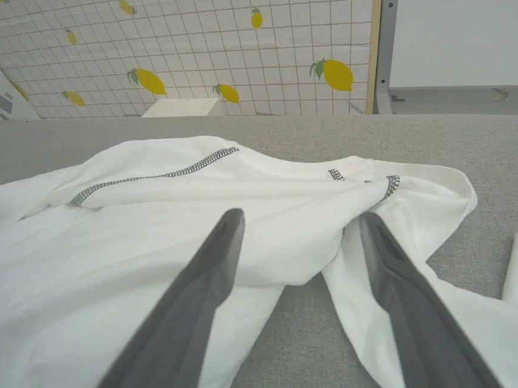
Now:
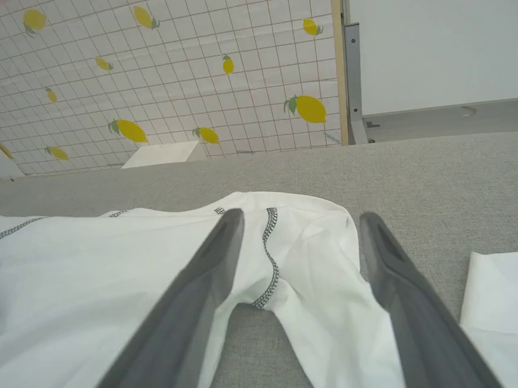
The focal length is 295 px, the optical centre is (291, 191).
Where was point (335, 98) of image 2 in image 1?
[364, 65]
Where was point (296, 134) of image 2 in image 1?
[319, 100]
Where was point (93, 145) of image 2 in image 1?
[110, 93]
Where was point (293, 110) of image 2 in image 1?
[319, 74]
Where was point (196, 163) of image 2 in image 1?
[223, 118]
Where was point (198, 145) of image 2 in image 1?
[217, 102]
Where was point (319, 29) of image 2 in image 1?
out of view
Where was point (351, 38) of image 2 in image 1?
[389, 2]
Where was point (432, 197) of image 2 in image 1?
[475, 174]
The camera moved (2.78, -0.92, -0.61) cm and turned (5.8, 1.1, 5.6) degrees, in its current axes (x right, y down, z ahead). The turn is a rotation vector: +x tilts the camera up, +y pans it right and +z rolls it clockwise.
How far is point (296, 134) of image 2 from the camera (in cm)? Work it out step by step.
Same point in image 1: (319, 100)
Lens distortion: small
Without the rotation = (319, 100) rotated by (-5.8, -1.1, -5.6) degrees = (305, 130)
Disparity in x = 305 - 296 = 9 px, too small to triangulate
Depth by eye: about 90.0 cm
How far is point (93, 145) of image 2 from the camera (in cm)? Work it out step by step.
Same point in image 1: (110, 93)
Lens distortion: small
Without the rotation = (110, 93) rotated by (-5.8, -1.1, -5.6) degrees = (100, 142)
Disparity in x = 100 - 93 = 7 px, too small to triangulate
Depth by eye: about 100.5 cm
